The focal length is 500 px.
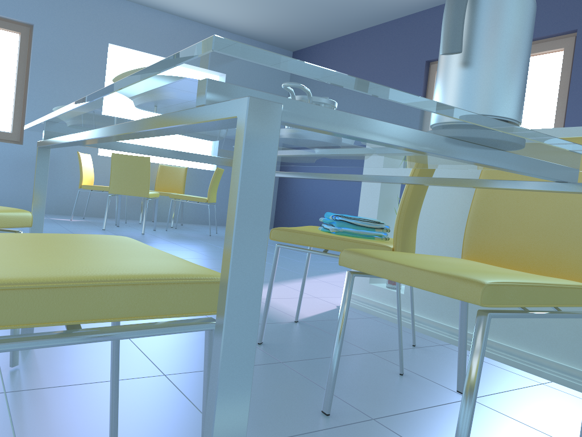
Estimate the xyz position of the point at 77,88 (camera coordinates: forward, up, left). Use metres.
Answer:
(5.56, 1.43, 2.35)

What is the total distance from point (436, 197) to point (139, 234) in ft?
10.5

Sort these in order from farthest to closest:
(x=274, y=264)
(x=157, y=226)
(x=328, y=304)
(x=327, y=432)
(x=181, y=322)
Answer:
(x=157, y=226), (x=328, y=304), (x=274, y=264), (x=327, y=432), (x=181, y=322)

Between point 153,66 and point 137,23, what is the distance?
6008 millimetres

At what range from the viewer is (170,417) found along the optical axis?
3.42 ft

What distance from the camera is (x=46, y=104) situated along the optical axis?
540 centimetres

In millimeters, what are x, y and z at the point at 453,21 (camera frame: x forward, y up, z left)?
(617, 240, -199)

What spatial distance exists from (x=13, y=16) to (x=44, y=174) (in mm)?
4794

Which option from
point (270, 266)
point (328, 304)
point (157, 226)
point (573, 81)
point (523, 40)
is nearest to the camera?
point (523, 40)

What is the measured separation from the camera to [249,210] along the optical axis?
1.28ft

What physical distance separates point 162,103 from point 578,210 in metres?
0.92

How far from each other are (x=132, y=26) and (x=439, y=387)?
5.62 m

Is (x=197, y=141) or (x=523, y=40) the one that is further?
(x=197, y=141)

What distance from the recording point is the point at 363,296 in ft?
7.64

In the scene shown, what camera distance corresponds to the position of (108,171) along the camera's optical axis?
5.82 meters

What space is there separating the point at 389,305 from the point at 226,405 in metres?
1.87

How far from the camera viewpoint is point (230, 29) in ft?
20.9

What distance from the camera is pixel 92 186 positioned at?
509cm

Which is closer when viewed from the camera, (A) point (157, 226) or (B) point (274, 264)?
(B) point (274, 264)

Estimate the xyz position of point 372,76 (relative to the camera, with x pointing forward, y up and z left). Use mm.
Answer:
(5644, 1588, -913)

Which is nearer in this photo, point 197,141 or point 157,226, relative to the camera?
point 197,141

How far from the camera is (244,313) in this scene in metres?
0.40

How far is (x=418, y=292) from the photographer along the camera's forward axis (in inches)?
81.1
